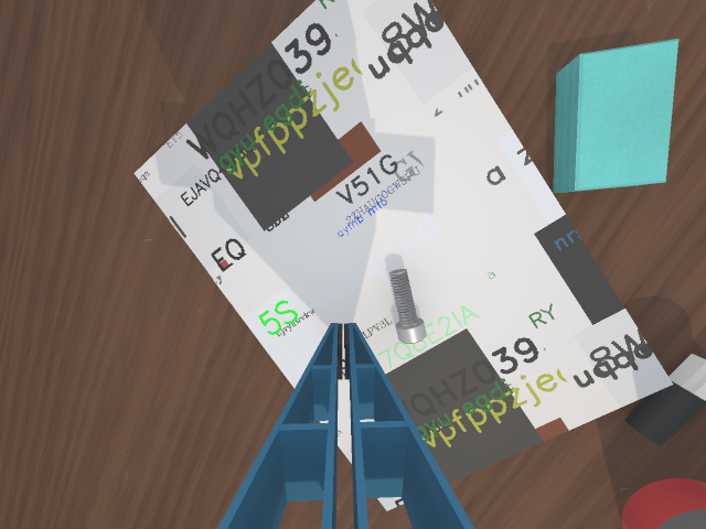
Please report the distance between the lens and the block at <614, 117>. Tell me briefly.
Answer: Maybe 103 millimeters.
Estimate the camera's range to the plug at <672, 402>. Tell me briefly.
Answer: Maybe 123 millimeters.
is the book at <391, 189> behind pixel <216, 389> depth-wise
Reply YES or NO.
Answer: NO
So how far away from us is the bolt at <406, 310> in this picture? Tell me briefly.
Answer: It's roughly 119 millimeters from the lens.
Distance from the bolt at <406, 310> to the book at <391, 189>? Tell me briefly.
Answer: Looks like 52 millimeters.
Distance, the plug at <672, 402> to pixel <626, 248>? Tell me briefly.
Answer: 70 millimeters
